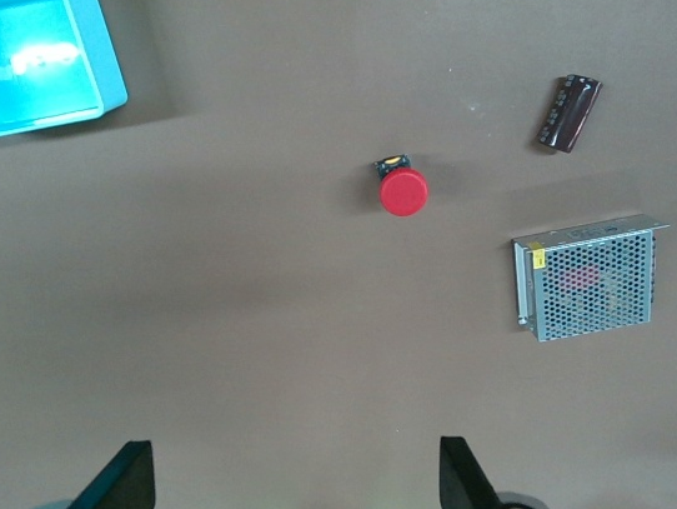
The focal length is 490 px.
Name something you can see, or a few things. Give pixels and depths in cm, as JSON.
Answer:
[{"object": "red button", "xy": [404, 193], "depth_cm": 38.6}, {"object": "cyan box", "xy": [101, 80], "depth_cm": 37.0}]

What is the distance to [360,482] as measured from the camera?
0.582 metres

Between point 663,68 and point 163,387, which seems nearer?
point 663,68

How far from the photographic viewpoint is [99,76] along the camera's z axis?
1.200ft

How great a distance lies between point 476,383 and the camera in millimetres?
535

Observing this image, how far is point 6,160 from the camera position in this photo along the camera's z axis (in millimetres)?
443

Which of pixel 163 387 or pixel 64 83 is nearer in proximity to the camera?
pixel 64 83

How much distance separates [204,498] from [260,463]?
0.093 metres

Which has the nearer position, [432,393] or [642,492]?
[432,393]

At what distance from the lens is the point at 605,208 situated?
0.469 m

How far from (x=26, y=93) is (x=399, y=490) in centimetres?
58.0

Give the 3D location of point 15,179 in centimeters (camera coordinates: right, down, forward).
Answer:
(-30.4, -7.1, 44.9)

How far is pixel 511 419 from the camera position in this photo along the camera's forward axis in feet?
1.813

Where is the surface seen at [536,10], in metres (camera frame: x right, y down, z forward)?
(0.165, -0.203, 0.409)

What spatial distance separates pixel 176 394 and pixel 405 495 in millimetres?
305

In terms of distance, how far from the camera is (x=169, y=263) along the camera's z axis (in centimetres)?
48.0

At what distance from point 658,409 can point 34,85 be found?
72.3cm

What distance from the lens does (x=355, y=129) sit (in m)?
0.439
